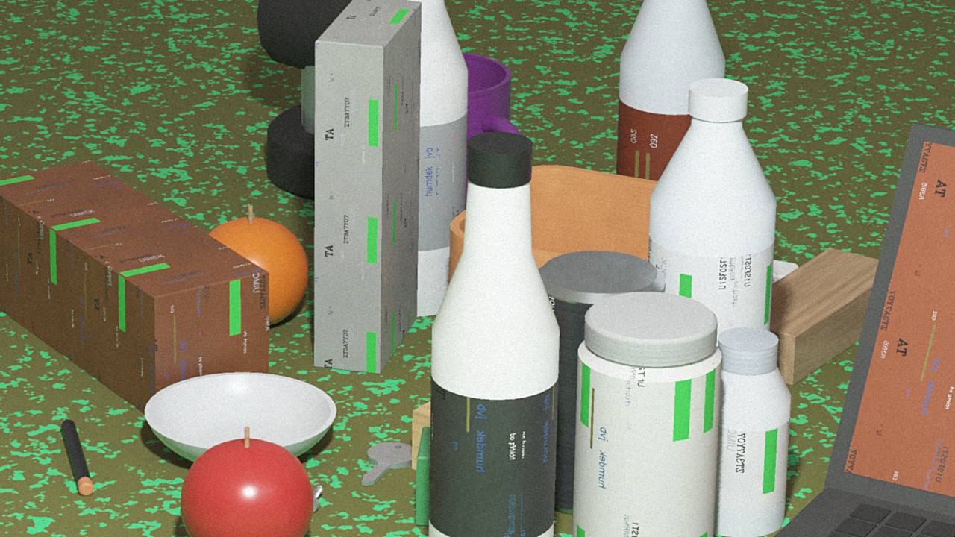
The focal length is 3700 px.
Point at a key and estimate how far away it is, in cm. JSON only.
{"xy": [386, 459], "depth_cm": 192.1}
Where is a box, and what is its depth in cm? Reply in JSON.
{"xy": [126, 283], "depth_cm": 196.4}
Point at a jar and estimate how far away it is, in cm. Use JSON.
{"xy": [647, 418], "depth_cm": 176.5}
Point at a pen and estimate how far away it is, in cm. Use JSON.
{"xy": [77, 458], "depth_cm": 190.6}
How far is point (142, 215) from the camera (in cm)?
204.8
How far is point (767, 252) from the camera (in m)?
1.897
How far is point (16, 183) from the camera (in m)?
2.091
